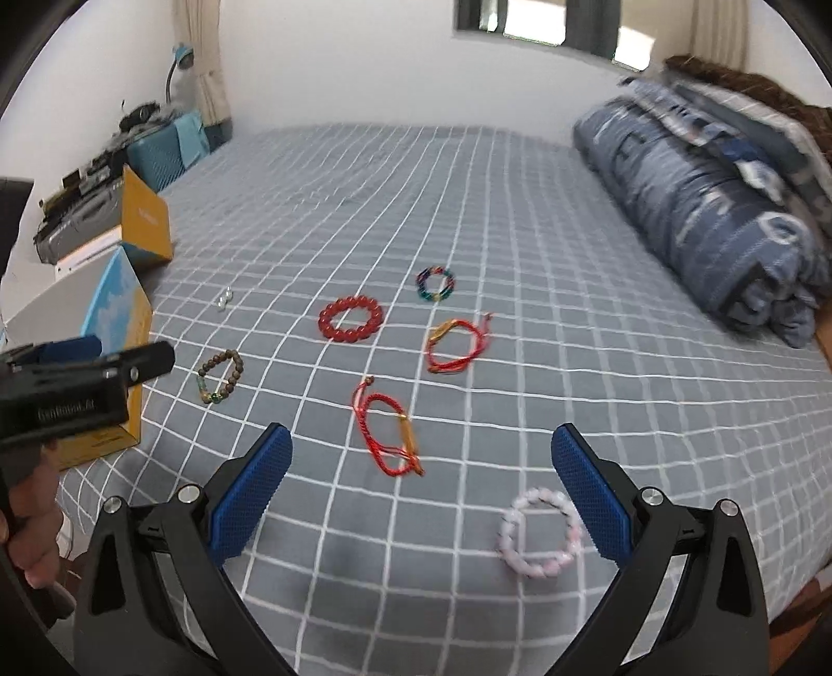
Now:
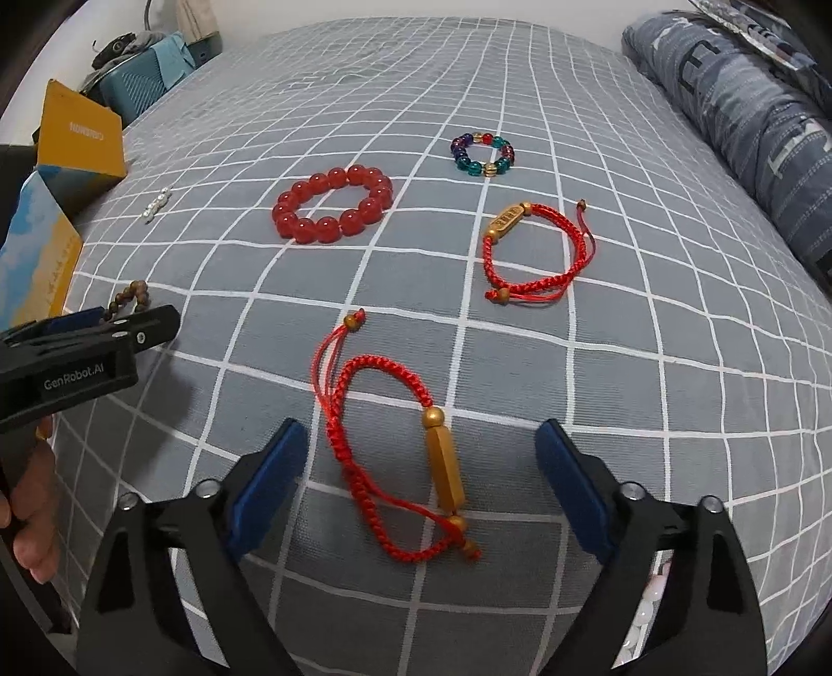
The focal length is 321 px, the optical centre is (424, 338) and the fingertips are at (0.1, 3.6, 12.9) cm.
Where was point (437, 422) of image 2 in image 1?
[405, 419]
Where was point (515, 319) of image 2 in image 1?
[441, 379]
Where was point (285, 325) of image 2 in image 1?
[335, 381]
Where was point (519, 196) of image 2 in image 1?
[452, 314]
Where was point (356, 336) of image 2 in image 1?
[370, 387]
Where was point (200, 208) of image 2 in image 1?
[264, 309]
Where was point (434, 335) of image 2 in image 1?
[404, 386]
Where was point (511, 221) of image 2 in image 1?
[444, 331]
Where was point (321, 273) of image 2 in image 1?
[349, 358]
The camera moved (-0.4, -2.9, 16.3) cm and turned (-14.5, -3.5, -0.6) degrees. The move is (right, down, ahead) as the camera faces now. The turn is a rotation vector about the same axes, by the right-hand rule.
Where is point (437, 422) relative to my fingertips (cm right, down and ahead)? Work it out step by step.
Match in image 1: (405, 419)
Lens distortion: small
Corrected for the turn = (405, 419) rotated by (14.5, 3.5, 0.6) degrees = (425, 336)
Shift in y = 336 - 422 = -86 px
Pixels from centre = 336 - 338 = -2 px
Depth = (focal length * move down - pixels from centre * move ahead) / shift = (321 * (-2.9) - (-2) * 16.3) / (-86) = (-930.9 - (-32.6)) / (-86) = -898.3 / (-86) = 10.4 cm
Right of the camera = (x - centre x) * depth / focal length = (437 - 424) * 10.4 / 321 = 0.4 cm
Down from the camera = (y - centre y) * depth / focal length = (422 - 338) * 10.4 / 321 = 2.7 cm
Offset = (right, down, depth) - fingertips = (0.4, 2.7, 10.4) - (0.1, 3.6, 12.9) = (0.3, -0.9, -2.5) cm
Between the fingers? maybe
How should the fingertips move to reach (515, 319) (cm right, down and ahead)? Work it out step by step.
Match in image 1: (441, 379)
Lens distortion: small
Corrected for the turn = (441, 379) rotated by (14.5, 3.5, 0.6) degrees = (461, 298)
Shift in x = 461 - 515 = -54 px
Pixels from centre = 461 - 424 = 37 px
Depth = (focal length * move right - pixels from centre * move ahead) / shift = (321 * (-0.4) - 37 * 16.3) / (-54) = (-128.4 - 603.1) / (-54) = -731.5 / (-54) = 13.5 cm
Right of the camera = (x - centre x) * depth / focal length = (515 - 424) * 13.5 / 321 = 3.8 cm
Down from the camera = (y - centre y) * depth / focal length = (319 - 338) * 13.5 / 321 = -0.8 cm
Offset = (right, down, depth) - fingertips = (3.8, -0.8, 13.5) - (0.1, 3.6, 12.9) = (3.7, -4.4, 0.6) cm
Between the fingers? no
